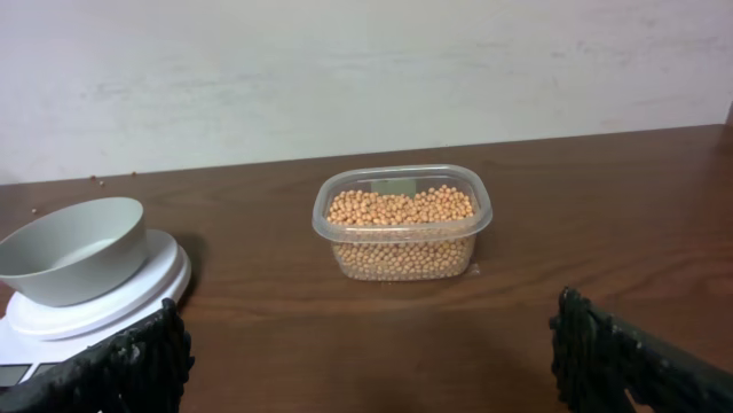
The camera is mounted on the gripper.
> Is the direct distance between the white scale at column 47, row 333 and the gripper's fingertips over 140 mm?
Yes.
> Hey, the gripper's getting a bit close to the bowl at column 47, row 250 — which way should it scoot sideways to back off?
Right.
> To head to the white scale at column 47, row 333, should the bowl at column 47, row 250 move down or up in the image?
Down.
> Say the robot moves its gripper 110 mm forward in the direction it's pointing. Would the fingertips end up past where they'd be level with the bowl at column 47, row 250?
No.
